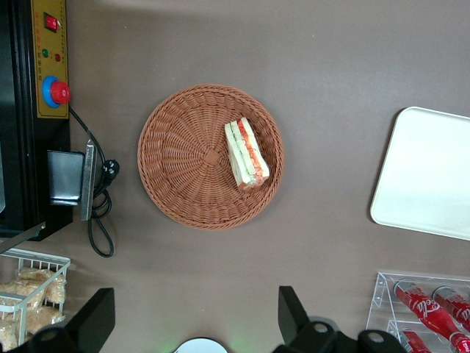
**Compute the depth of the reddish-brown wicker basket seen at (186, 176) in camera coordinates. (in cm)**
Around 61.2 centimeters

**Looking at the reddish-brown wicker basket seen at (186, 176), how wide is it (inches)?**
Around 11.4 inches

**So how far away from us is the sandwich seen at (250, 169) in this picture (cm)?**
Around 50.5 centimeters

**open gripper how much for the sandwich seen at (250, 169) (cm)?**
Around 6.0 centimeters

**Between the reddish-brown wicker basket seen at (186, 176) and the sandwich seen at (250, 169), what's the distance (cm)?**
Around 17.0 centimeters

